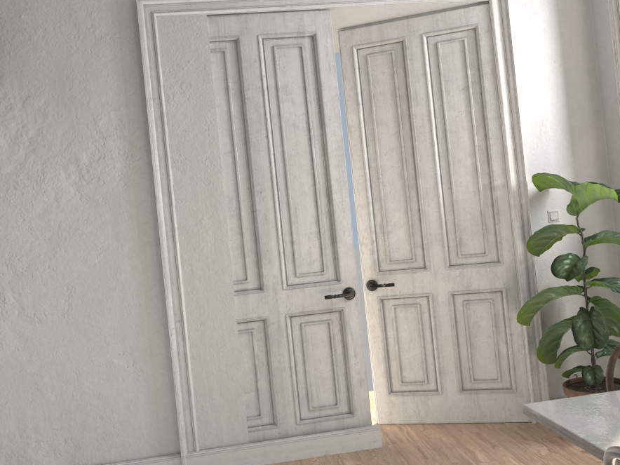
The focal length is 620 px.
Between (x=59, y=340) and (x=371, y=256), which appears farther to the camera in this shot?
(x=371, y=256)

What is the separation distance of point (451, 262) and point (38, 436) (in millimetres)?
2817

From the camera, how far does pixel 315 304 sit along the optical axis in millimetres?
3955

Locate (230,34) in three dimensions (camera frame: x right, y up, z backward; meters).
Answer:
(-0.50, 1.25, -3.91)

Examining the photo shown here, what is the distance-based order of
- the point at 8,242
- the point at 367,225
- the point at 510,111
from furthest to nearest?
the point at 367,225 > the point at 510,111 > the point at 8,242

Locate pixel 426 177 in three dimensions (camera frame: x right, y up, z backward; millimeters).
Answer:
(798, 376, -4258)

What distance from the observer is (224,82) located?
3.93 m

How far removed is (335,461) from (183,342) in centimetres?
118

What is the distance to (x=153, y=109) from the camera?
3.81m

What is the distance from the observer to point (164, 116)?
12.5ft

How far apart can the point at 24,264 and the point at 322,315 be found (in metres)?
1.83

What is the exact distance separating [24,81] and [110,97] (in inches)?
19.8

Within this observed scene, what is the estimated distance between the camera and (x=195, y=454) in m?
3.81

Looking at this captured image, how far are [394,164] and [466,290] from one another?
999 mm

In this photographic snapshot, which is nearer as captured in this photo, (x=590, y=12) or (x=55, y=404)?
(x=55, y=404)

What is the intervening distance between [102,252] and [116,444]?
1.16m

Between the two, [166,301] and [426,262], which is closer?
[166,301]

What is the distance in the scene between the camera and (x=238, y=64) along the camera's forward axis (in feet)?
12.9

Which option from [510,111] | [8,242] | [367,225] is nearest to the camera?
[8,242]

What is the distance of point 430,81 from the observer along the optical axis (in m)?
4.25

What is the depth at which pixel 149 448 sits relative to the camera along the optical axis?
381 cm

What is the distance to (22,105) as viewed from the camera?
3.74 meters

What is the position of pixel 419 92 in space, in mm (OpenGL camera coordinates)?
(750, 965, -4258)
